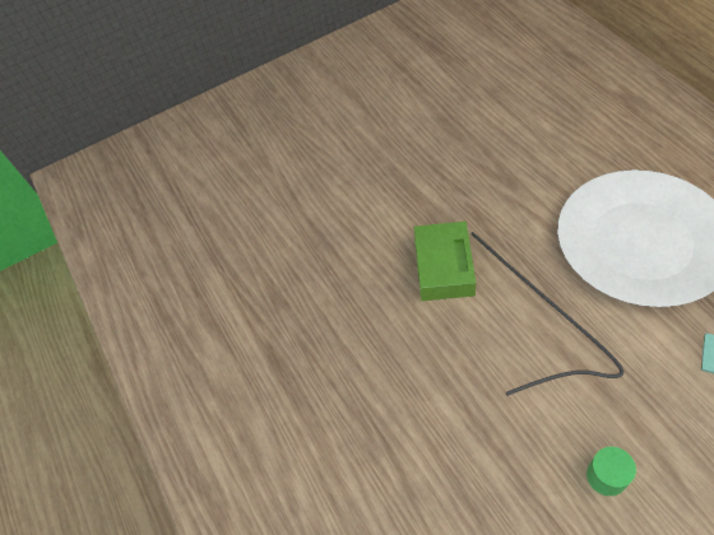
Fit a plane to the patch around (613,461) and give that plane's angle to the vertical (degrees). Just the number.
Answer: 90
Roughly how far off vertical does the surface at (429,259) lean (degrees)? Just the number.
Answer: 90
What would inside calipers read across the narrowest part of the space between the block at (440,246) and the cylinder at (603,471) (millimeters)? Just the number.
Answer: 233
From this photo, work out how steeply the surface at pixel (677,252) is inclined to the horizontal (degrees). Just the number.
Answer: 0
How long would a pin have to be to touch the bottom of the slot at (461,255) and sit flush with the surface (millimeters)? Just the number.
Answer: 7
